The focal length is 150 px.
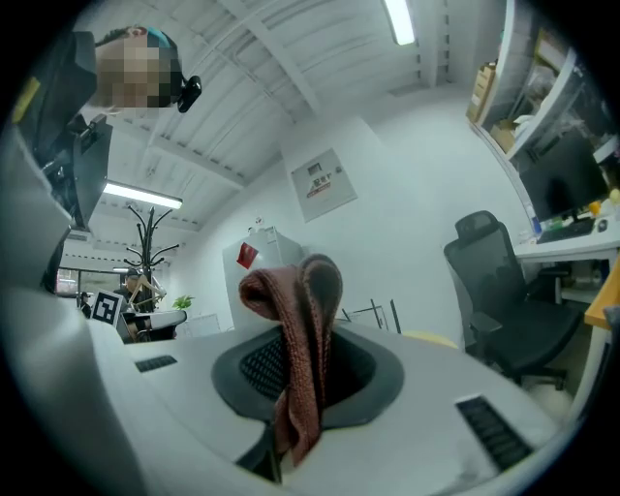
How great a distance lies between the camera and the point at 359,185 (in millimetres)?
1033

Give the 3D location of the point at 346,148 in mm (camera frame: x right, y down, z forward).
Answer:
(301, -840, 1116)

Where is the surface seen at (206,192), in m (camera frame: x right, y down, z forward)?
(-1.752, -0.882, 2.044)

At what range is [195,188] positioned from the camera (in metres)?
1.872

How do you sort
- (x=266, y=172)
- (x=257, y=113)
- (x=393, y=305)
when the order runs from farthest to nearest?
(x=266, y=172)
(x=257, y=113)
(x=393, y=305)

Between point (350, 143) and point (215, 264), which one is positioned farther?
point (215, 264)

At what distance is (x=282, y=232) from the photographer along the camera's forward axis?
1.592 metres

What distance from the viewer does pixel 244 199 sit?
80.22 inches

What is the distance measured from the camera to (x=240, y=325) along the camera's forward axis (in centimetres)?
89.5

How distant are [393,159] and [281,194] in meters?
1.244

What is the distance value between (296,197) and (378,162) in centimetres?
74.8

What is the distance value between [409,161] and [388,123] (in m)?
0.545

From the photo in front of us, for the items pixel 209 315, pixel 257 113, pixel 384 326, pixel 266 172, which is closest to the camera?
pixel 384 326

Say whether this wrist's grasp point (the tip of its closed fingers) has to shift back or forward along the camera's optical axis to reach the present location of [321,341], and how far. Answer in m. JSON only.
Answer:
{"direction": "back", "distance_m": 0.026}

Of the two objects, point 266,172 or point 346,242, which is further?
point 266,172

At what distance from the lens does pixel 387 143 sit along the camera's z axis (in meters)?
1.148

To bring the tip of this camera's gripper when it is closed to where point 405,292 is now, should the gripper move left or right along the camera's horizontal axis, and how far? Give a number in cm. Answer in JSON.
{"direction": "right", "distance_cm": 60.9}

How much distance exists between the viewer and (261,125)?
139.3 cm

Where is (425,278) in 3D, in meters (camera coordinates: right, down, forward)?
(0.719, 0.212, 0.769)

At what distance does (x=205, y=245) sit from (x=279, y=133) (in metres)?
2.389

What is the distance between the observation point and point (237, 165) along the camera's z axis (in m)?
1.823

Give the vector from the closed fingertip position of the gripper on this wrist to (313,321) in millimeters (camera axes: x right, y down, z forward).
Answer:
(8, -6, -23)

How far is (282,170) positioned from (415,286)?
1.858 meters

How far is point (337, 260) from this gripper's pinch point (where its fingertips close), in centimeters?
97.0

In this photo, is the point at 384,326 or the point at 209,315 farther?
the point at 209,315

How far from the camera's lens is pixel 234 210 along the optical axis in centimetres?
212.3

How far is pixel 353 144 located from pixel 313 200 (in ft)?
1.988
